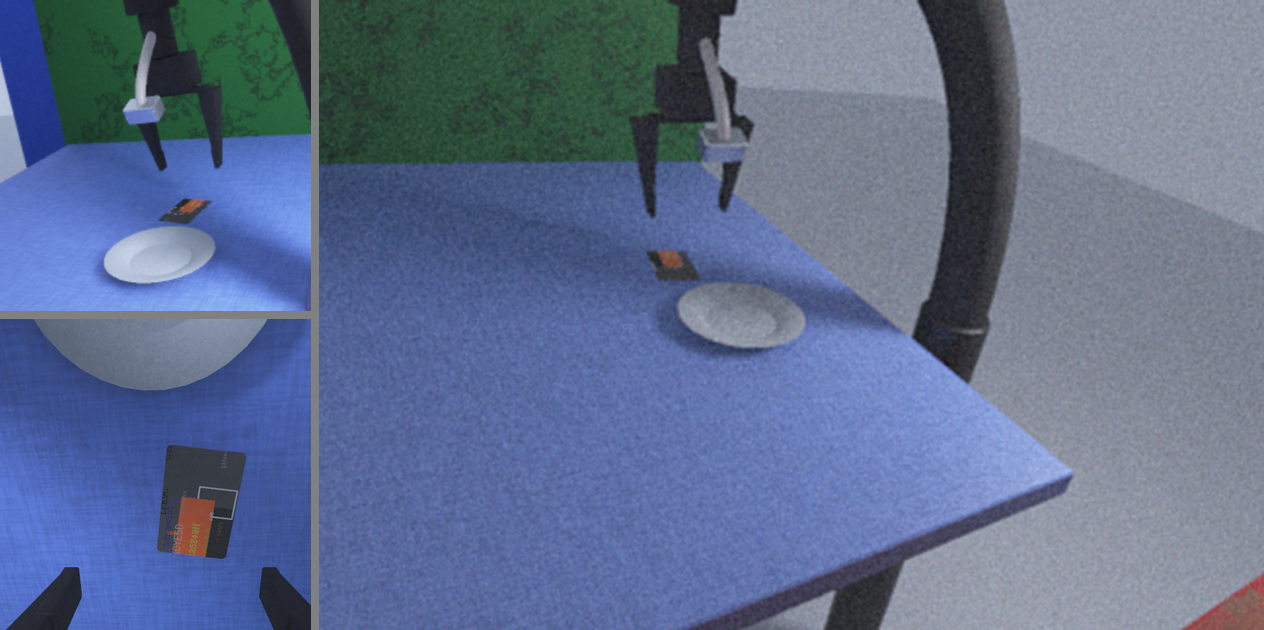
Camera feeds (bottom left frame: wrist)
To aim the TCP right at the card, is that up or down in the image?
up
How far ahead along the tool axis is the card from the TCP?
around 6.9 centimeters
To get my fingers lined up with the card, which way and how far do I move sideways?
right: 2.1 centimeters
